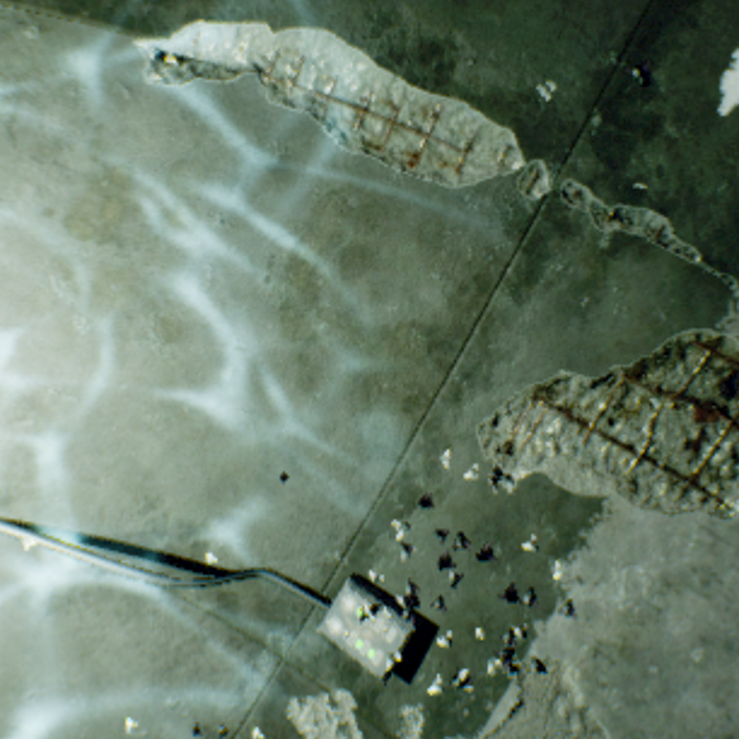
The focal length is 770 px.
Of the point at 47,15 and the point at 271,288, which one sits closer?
the point at 47,15

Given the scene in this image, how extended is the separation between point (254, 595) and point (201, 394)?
109cm

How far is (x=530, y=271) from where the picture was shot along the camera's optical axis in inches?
137

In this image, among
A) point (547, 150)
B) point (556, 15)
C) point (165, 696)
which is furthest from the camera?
point (165, 696)

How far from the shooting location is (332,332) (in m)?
3.65

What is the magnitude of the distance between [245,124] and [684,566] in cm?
275

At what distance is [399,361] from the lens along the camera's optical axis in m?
3.73

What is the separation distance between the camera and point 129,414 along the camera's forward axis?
3564 millimetres

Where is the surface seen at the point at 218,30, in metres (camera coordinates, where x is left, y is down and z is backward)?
(0.57, -1.28, -2.75)

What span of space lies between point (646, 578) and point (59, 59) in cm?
329

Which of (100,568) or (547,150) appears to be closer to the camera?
(547,150)

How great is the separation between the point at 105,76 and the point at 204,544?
89.9 inches

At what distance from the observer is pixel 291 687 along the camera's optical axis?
4.11 metres

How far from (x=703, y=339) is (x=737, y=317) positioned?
17 cm

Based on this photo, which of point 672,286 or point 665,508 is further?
point 665,508

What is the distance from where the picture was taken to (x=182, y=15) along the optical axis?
2652 mm

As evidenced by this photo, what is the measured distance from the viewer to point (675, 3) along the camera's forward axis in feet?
9.46

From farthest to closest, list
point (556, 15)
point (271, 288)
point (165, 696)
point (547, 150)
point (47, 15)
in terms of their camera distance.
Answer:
point (165, 696) → point (271, 288) → point (547, 150) → point (556, 15) → point (47, 15)

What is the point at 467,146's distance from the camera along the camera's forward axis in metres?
3.26

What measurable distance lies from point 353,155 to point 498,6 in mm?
859

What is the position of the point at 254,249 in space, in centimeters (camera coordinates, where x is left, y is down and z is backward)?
(51, -55, -338)

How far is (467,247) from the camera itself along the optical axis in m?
3.47

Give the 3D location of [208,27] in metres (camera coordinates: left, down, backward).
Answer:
(0.60, -1.28, -2.73)
